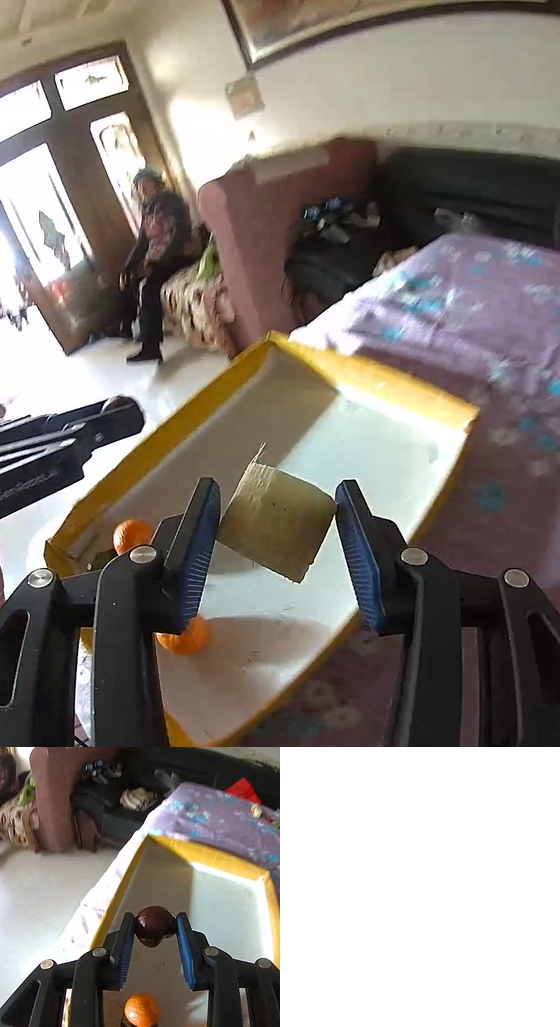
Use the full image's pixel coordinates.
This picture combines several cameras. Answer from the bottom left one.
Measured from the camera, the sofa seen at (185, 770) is 50.1 inches away.
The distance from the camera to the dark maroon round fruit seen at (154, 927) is 4.0 inches.
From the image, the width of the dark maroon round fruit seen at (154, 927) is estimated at 1.0 inches.
